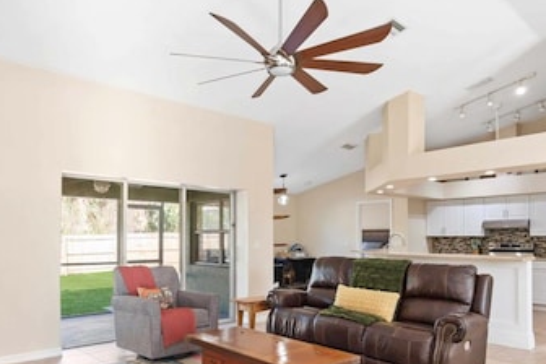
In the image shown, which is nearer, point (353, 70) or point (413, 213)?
point (353, 70)

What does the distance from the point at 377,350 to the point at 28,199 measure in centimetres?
371

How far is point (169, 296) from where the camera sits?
179 inches

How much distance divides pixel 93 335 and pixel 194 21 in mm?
3748

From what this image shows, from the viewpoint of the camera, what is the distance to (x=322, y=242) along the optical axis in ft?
37.2

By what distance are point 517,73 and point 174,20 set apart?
4895mm

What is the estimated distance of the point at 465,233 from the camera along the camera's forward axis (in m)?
9.01

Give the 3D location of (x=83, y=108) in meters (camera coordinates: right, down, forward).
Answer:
(-2.14, -0.81, 4.78)

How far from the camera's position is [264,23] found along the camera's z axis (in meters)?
4.50

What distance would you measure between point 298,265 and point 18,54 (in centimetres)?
697

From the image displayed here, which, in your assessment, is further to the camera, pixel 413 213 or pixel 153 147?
pixel 413 213

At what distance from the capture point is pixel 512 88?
23.0 feet

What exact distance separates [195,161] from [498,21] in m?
3.88

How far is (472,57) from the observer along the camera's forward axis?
5916mm

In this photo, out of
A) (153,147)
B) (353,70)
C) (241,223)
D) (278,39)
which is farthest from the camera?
(241,223)

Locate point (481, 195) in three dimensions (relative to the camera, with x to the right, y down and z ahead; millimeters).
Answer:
(3933, 322, 8584)

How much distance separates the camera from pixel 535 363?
4386 millimetres

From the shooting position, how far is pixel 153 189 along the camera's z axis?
5.62m

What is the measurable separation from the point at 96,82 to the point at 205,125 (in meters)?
1.60

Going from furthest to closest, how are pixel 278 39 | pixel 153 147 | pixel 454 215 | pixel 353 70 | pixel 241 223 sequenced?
pixel 454 215, pixel 241 223, pixel 153 147, pixel 278 39, pixel 353 70

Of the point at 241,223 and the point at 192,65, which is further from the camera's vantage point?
the point at 241,223

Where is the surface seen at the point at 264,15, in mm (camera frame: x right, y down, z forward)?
(-114, -1583, 4397)

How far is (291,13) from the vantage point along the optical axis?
4426mm
